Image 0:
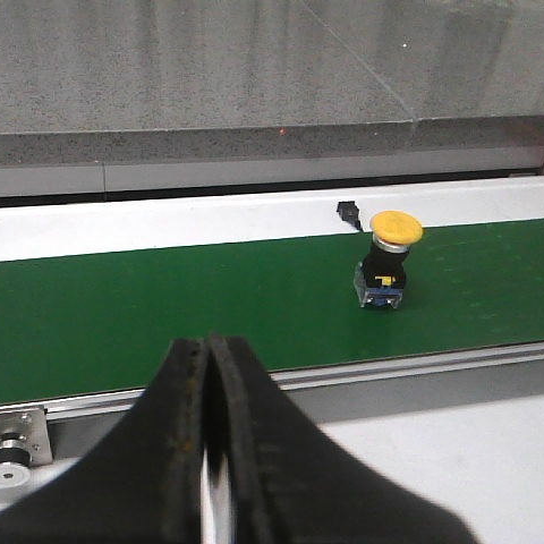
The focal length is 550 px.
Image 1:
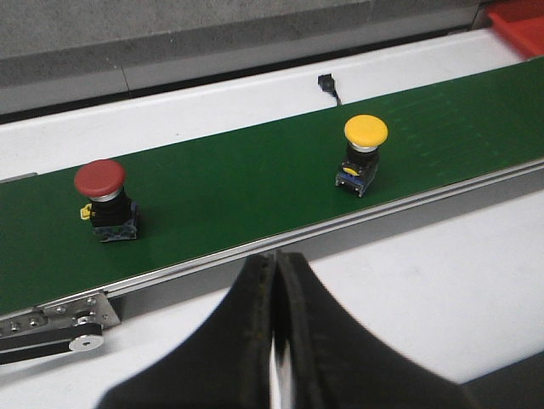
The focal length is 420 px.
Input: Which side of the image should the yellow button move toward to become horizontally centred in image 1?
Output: Left
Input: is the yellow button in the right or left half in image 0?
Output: Right
